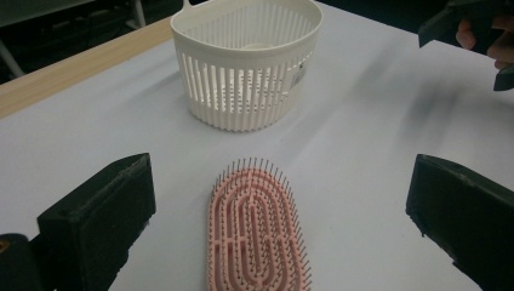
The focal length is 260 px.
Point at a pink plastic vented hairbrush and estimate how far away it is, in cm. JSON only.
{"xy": [257, 254], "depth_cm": 19.1}
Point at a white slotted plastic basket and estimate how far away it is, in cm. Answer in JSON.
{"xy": [245, 39], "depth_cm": 34.5}
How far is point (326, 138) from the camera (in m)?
0.294
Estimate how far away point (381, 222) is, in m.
0.230
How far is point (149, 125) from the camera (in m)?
0.286
